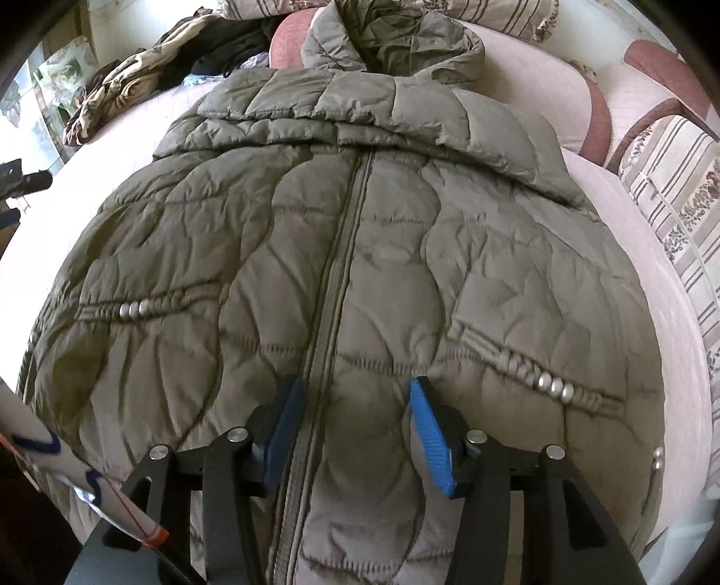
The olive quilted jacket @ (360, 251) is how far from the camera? 155 mm.
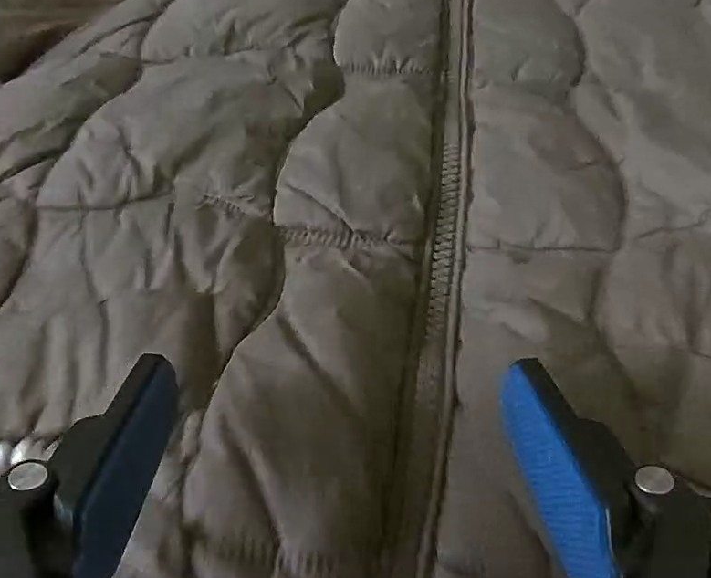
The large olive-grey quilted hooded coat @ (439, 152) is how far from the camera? 199 mm.
